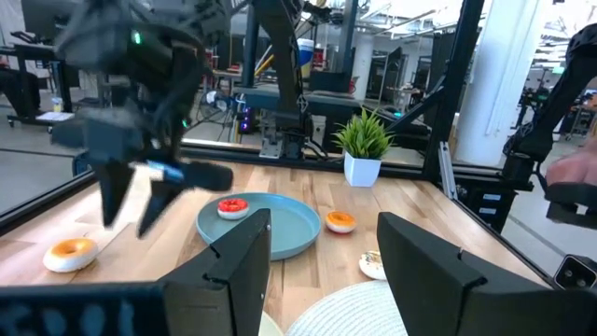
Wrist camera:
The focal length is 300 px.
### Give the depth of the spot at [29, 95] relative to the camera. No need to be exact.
~3308 mm

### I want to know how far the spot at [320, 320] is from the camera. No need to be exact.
~299 mm

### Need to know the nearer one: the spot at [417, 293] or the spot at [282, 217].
the spot at [417, 293]

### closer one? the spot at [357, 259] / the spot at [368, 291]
the spot at [368, 291]

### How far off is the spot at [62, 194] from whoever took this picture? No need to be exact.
~470 mm

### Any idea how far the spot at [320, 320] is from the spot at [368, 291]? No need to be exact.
~77 mm

